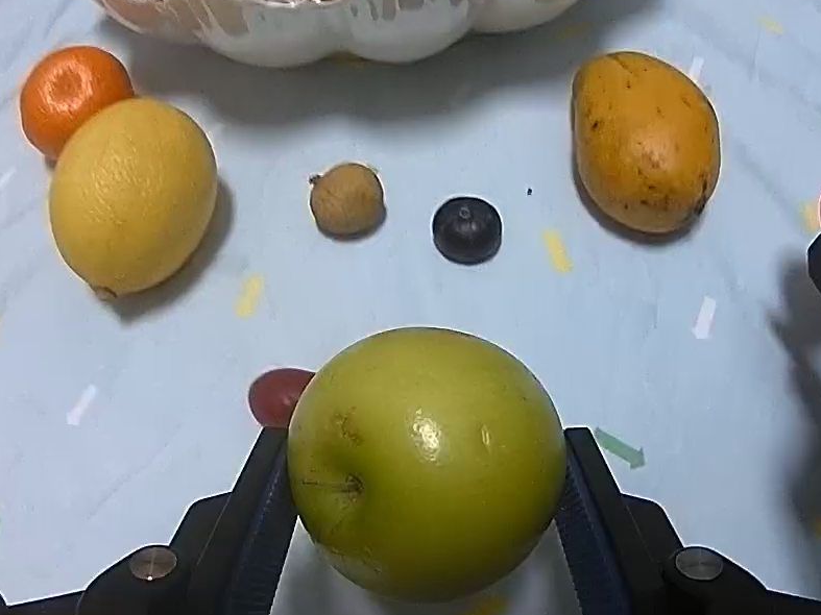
### is the green apple over 2 centimeters wide
Yes or no?
Yes

### is the small brown fruit @ 347,199 over 5 centimeters wide
Yes or no?
No

### Taking depth into account, what's the distance between the small brown fruit @ 347,199 and the green apple @ 423,444?
11.6 centimeters

